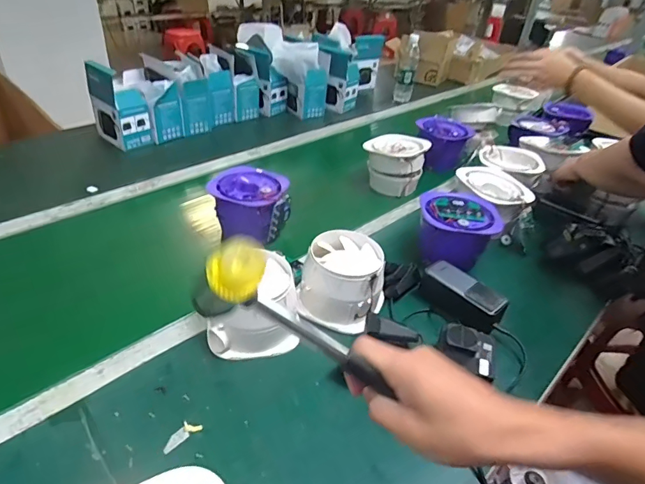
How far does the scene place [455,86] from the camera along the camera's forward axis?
178.8 cm

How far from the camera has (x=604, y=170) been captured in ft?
2.424

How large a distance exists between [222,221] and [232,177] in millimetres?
94

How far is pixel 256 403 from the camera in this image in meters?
0.538

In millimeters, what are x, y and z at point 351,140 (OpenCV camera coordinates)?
(105, -368, 1547)

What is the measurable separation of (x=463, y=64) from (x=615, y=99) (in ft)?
3.059

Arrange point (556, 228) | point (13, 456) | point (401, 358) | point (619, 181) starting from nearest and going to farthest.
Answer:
point (401, 358)
point (13, 456)
point (619, 181)
point (556, 228)

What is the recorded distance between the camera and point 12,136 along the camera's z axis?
1.515 m

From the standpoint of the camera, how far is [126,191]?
0.894 meters

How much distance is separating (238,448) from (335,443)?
0.113 m

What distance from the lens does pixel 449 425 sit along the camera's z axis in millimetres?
282

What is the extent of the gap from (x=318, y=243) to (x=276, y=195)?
0.531 feet

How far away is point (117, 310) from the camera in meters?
0.752

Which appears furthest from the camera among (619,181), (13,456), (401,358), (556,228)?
(556,228)

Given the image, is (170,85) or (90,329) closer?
(90,329)

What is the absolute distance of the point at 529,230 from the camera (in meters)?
0.853

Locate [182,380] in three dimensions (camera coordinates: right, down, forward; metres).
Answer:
(-0.185, 0.182, 0.552)

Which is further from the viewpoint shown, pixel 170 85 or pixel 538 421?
pixel 170 85

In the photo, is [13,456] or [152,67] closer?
[13,456]

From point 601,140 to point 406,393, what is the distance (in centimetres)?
115.7

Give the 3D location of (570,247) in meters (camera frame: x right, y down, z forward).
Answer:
(0.476, 0.010, 0.830)

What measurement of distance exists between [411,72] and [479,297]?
3.519 ft

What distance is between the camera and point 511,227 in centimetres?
84.4
